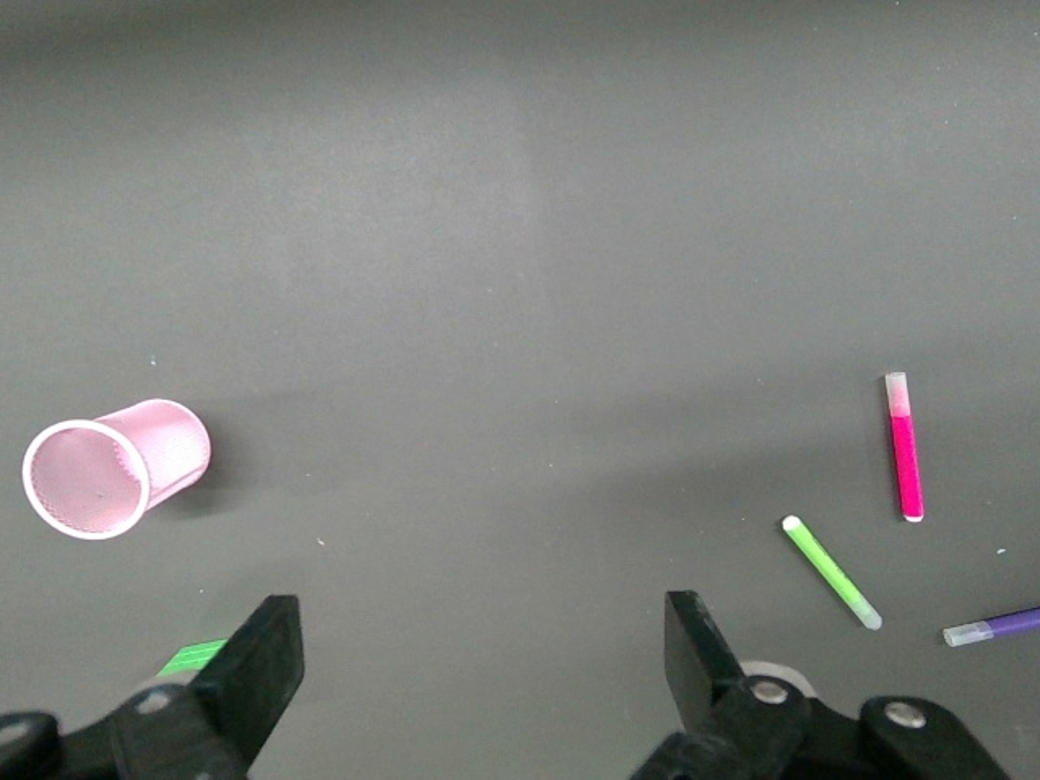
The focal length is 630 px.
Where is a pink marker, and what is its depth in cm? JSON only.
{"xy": [904, 447], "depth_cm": 52.0}
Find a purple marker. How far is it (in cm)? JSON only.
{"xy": [992, 628], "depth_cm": 55.0}
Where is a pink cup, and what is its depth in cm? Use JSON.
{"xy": [108, 472], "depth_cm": 47.6}
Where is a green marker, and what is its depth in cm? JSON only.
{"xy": [831, 574], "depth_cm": 53.5}
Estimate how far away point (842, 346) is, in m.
0.515
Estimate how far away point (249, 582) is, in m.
0.560
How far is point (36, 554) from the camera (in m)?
0.558
